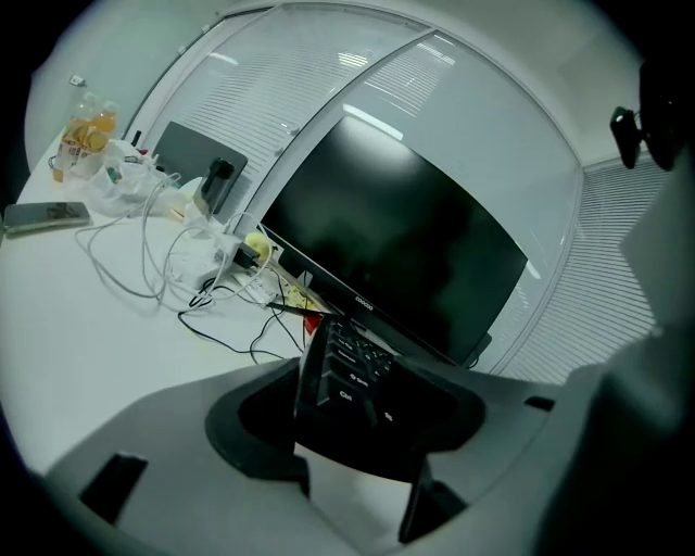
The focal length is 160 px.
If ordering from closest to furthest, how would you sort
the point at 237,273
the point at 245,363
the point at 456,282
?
the point at 245,363, the point at 237,273, the point at 456,282

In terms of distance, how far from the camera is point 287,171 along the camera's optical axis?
48.3 centimetres

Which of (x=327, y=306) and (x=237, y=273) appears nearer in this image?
(x=237, y=273)

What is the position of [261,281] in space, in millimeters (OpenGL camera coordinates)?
(-181, -9, -324)

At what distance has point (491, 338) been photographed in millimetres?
480

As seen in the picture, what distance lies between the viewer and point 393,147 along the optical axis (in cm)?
31.2

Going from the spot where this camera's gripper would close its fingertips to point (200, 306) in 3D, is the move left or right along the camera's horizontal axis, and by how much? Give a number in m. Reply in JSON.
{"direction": "left", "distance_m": 0.223}

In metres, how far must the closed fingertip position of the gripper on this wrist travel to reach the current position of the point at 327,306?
0.35

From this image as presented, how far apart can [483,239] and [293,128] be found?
0.68 meters

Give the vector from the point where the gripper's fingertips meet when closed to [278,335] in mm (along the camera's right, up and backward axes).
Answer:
(-125, -46, -152)

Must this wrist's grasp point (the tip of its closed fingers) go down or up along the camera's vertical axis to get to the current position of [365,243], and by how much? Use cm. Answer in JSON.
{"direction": "up", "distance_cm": 12.4}

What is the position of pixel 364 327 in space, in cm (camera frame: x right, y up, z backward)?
(5.6, -16.1, -51.4)

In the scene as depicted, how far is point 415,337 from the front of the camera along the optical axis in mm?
345

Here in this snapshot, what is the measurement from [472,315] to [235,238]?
1.756ft

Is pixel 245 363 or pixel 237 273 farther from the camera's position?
pixel 237 273

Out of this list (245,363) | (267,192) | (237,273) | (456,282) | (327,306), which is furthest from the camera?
(267,192)

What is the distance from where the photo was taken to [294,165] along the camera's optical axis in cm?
48.0

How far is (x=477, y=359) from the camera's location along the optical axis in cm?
42.0

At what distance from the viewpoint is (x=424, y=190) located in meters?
0.32

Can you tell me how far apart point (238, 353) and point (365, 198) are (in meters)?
0.35

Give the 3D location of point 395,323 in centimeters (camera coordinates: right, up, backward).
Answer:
(10.7, -10.0, -34.5)

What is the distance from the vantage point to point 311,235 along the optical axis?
1.123 feet

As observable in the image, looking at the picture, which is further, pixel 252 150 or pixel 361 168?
pixel 252 150

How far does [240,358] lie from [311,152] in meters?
0.43

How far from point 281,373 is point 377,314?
0.29 meters

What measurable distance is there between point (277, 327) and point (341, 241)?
0.691 ft

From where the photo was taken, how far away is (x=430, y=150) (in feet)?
1.49
